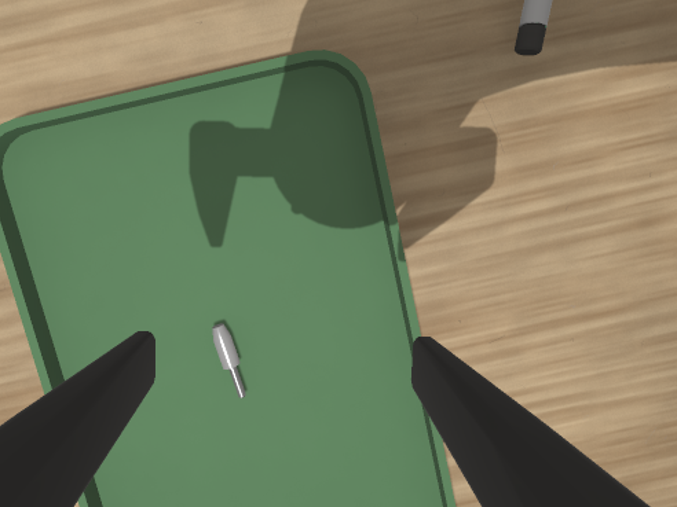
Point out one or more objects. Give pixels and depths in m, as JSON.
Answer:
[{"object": "plug", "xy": [227, 355], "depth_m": 0.240}, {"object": "tray", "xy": [259, 257], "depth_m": 0.243}]

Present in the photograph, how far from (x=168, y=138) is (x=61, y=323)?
0.111 m

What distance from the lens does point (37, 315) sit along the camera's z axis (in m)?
0.229

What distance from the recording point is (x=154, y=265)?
0.238 metres

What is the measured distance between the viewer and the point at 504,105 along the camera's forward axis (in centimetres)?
24.8

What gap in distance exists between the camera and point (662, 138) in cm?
26.0

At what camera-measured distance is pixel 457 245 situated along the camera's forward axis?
0.842 ft

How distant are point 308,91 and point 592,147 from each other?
14.9 centimetres

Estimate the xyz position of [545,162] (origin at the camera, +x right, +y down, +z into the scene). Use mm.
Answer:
(106, -47, 255)

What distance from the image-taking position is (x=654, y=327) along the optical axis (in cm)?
27.6

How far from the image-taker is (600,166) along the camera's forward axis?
10.18 inches

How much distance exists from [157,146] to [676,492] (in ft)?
1.127

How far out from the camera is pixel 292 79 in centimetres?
23.1

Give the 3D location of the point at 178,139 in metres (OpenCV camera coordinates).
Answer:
(-0.080, -0.057, 0.229)

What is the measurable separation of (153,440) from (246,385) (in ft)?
0.192
